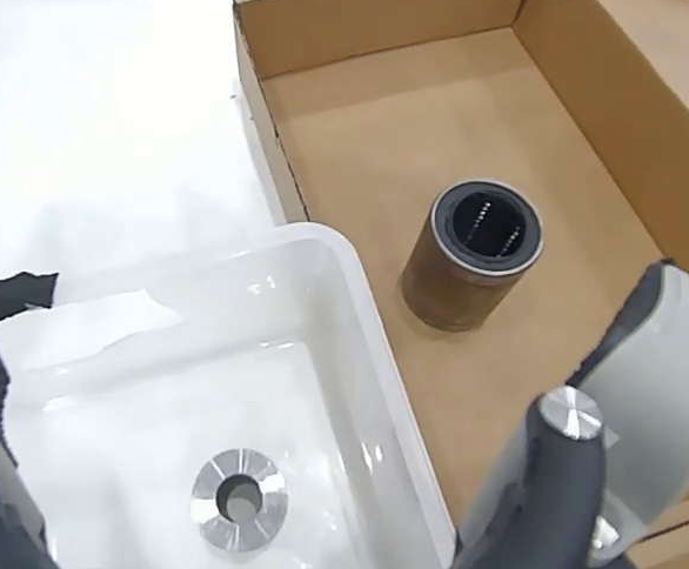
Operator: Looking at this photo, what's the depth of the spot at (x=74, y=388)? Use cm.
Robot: The depth is 27.7 cm.
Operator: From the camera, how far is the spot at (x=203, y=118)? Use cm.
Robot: I'd say 35.9 cm.
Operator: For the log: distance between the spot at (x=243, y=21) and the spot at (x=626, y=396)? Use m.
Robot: About 0.308 m, straight-line.
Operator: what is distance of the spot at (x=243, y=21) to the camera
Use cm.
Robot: 32.2 cm from the camera.
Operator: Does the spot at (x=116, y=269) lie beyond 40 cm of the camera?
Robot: No.
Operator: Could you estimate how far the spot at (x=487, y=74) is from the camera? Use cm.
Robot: Somewhere near 38.0 cm.
